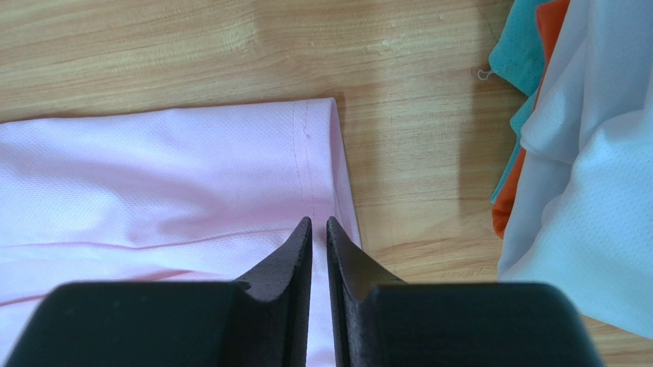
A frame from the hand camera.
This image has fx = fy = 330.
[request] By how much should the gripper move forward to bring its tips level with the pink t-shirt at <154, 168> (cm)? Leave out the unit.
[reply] 4.1
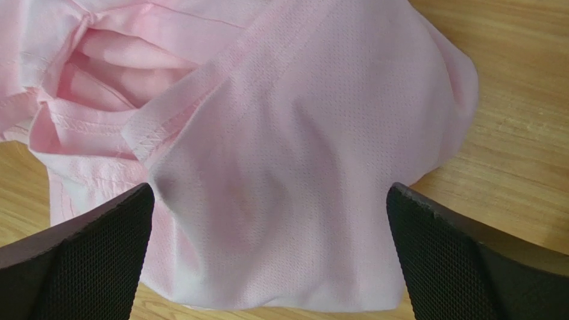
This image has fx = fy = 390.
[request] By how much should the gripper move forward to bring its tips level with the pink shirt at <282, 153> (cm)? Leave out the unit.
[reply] 1.7
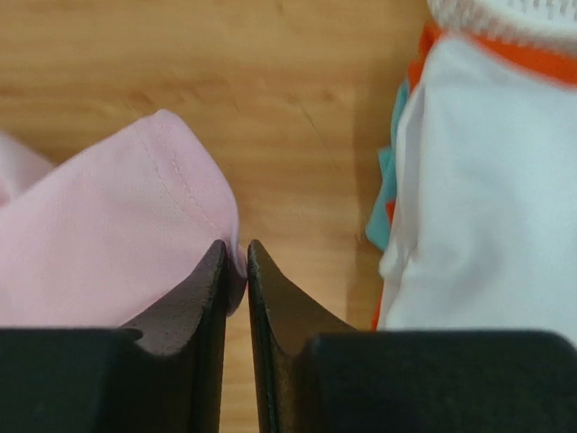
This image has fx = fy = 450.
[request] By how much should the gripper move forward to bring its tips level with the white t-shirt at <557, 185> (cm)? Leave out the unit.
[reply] 8.2
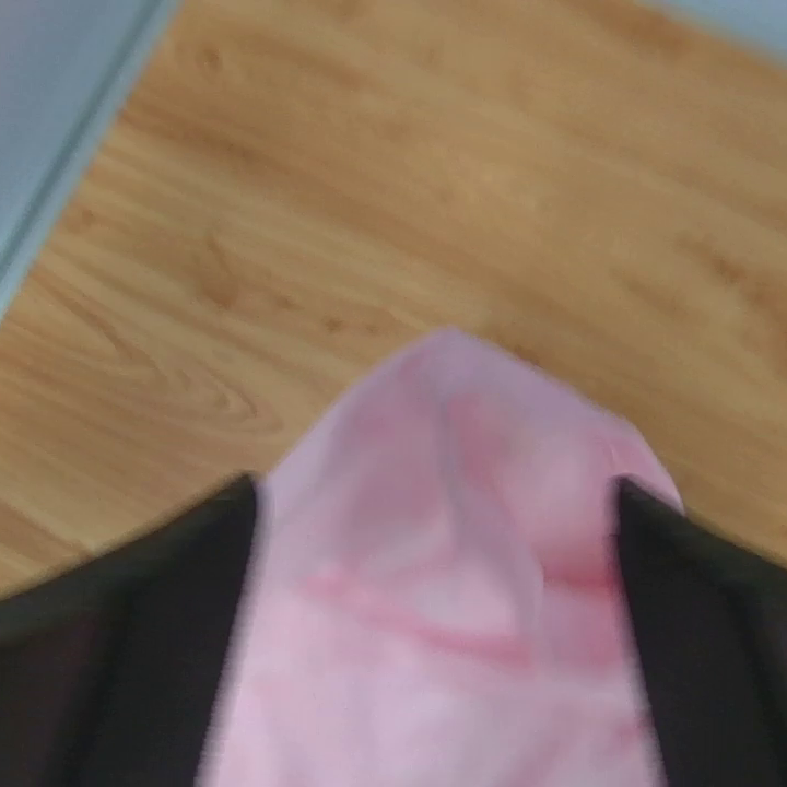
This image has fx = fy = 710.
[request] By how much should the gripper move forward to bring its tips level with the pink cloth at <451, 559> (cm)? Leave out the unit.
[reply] 10.2
